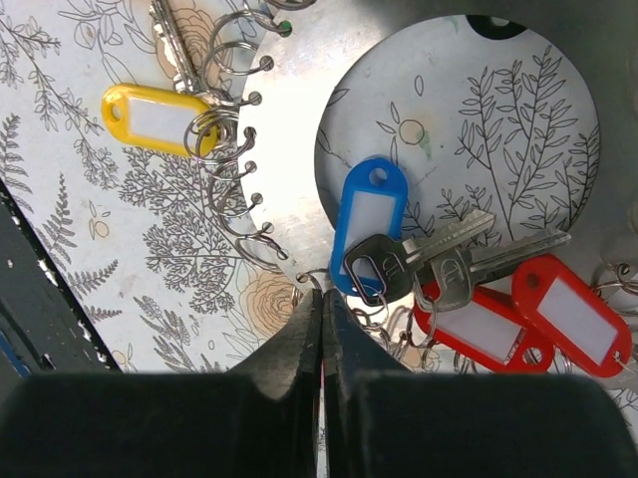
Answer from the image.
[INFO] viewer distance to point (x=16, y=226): 0.204 m
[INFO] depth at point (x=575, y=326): 0.131 m
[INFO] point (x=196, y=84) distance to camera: 0.153 m
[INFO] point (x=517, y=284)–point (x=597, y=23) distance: 0.076 m
